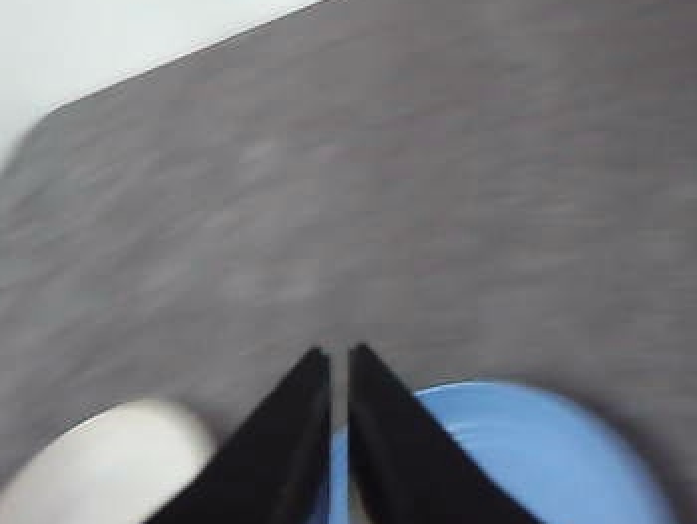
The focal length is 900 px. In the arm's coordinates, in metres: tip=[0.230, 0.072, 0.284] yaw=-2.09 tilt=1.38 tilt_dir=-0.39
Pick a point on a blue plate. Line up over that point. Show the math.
Blue plate: at (542, 447)
Going straight down, the gripper lands: below the image
Error right in the image ≈ -0.057 m
Error up in the image ≈ 0.168 m
Image right, in the arm's axes = (cos(yaw), sin(yaw)) = (cos(-2.09), sin(-2.09)) = (-0.496, -0.868)
Image up, in the arm's axes = (-sin(yaw), cos(yaw)) = (0.868, -0.496)
Move = error right × image right + error up × image up = -0.057 × (-0.496, -0.868) + 0.168 × (0.868, -0.496) = (0.174, -0.034) m
Goal = tip + move = (0.230, 0.072) + (0.174, -0.034) = (0.404, 0.038) m
Distance to move = √(0.174² + (-0.034)²) = 0.177 m
Lined up already (within 0.02 m)? 0.177 ≥ 0.02, so no
